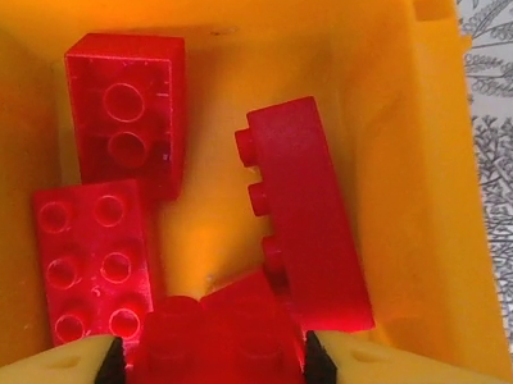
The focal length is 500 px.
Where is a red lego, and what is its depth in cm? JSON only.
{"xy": [126, 77], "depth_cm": 14.6}
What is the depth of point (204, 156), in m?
0.169
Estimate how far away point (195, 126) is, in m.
0.170
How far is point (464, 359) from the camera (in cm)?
8.6
